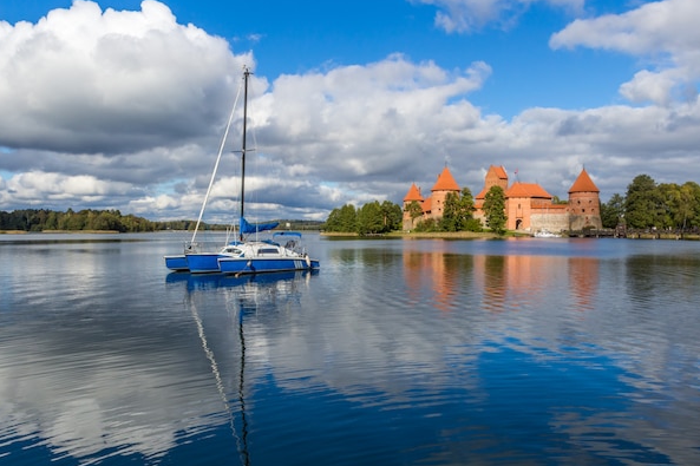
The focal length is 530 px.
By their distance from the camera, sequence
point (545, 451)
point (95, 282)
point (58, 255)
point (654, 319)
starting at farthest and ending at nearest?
point (58, 255), point (95, 282), point (654, 319), point (545, 451)

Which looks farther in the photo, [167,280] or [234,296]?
[167,280]

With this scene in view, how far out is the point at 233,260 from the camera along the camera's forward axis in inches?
1389

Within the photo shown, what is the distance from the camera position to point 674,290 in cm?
2776

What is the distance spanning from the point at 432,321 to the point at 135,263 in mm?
36395

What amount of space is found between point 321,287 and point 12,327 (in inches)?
628

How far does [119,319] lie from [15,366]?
22.4 ft

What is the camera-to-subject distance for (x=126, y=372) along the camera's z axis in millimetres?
12406

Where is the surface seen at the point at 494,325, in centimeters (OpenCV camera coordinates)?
(499, 319, 1851)

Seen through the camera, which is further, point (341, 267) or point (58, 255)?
point (58, 255)

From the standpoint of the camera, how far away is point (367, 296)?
2622cm

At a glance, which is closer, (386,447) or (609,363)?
(386,447)

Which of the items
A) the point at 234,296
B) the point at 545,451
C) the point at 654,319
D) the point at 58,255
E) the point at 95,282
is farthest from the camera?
the point at 58,255

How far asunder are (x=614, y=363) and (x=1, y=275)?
38.0 m

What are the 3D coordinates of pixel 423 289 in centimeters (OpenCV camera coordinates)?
(394, 306, 2881)

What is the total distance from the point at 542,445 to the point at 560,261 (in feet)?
150

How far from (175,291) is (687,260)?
4789 cm

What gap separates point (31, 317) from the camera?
1996cm

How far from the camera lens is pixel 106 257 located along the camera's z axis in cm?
5543

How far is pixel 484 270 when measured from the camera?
40124 millimetres

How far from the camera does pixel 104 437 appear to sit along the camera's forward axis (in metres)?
8.64

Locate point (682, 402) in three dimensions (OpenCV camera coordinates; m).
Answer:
(6.40, 3.27, 10.29)

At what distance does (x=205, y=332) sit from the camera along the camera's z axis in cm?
1747
